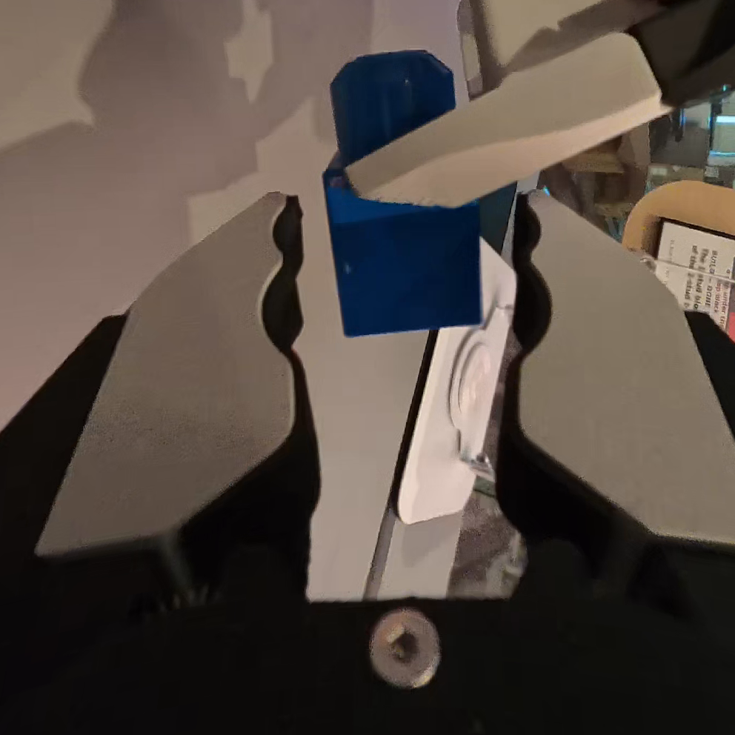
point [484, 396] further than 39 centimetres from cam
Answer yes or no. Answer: Yes.
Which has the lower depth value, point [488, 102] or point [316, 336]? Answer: Point [488, 102].
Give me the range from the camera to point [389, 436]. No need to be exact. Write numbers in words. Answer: Forty-two centimetres.
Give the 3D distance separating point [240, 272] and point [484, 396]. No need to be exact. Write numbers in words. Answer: Forty-seven centimetres.
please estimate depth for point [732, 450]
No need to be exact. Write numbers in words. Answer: Seven centimetres.
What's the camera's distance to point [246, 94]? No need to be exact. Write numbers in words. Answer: Twenty-three centimetres.
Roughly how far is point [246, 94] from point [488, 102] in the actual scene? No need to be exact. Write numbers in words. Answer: Seventeen centimetres.
